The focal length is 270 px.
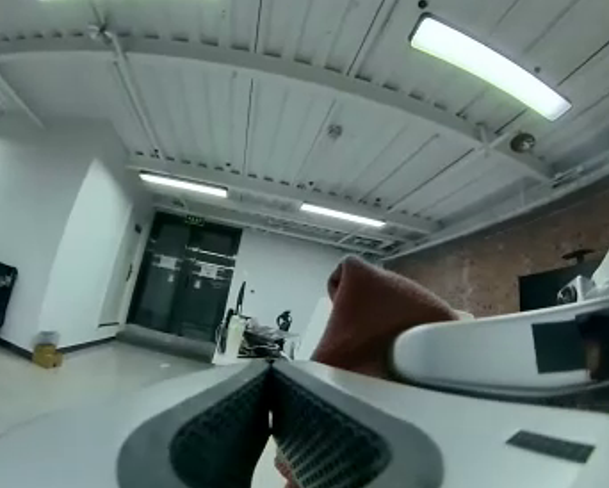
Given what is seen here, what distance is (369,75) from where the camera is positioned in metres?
1.875

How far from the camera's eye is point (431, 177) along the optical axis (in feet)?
10.263

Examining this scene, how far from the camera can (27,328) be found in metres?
1.828

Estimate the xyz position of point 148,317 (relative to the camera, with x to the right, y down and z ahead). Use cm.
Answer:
(-276.1, 137.0, 425.2)

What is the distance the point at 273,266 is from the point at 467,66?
4.304 meters

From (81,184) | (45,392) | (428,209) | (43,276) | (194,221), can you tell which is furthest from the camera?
(194,221)

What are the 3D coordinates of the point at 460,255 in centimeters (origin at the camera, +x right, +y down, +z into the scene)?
(230.7, 18.2, 378.7)

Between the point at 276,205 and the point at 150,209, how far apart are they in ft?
7.720

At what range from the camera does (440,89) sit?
1901mm

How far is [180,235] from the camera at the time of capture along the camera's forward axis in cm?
464.5

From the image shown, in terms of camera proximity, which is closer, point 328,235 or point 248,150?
point 248,150

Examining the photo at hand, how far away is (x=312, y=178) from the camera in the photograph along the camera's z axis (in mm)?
3514

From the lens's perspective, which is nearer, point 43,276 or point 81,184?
point 43,276

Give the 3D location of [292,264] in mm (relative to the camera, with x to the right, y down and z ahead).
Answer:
(-216, 394, 5136)

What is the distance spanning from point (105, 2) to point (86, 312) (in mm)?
3472

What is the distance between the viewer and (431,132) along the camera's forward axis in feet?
7.874

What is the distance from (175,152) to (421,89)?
291.6cm

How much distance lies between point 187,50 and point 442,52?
170.9 cm

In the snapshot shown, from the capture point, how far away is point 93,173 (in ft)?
8.129

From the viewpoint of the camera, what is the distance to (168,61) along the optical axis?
160.3cm

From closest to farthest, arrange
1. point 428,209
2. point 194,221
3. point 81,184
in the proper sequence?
point 81,184 → point 428,209 → point 194,221

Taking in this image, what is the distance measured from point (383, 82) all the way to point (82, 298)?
13.229ft

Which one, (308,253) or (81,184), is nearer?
(81,184)
